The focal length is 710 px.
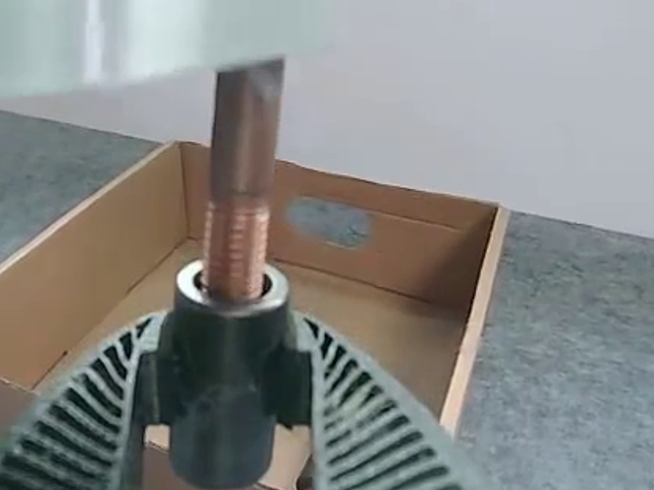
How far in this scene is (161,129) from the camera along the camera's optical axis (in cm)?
52.2

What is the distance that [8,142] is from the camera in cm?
56.5

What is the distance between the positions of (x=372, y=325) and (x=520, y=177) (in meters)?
0.15

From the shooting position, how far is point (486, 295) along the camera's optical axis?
0.30 m

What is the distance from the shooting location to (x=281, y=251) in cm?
41.2

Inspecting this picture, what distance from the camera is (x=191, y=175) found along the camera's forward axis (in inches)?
16.00

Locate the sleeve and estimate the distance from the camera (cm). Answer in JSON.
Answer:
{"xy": [224, 396], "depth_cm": 11.1}

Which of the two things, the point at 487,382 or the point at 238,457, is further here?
the point at 487,382

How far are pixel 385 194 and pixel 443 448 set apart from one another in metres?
0.28

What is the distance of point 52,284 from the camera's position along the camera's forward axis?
1.044 feet

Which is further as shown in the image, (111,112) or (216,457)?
(111,112)

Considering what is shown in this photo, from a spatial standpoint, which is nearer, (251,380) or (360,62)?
(251,380)

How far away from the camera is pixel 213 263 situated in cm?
10.8

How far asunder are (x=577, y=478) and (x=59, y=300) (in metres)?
0.23

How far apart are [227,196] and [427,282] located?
293mm

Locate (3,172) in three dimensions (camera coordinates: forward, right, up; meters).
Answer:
(0.519, -0.239, 0.053)

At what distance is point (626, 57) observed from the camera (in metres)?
0.40

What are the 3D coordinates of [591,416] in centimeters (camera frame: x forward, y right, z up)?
(33.8, 11.8, -7.6)
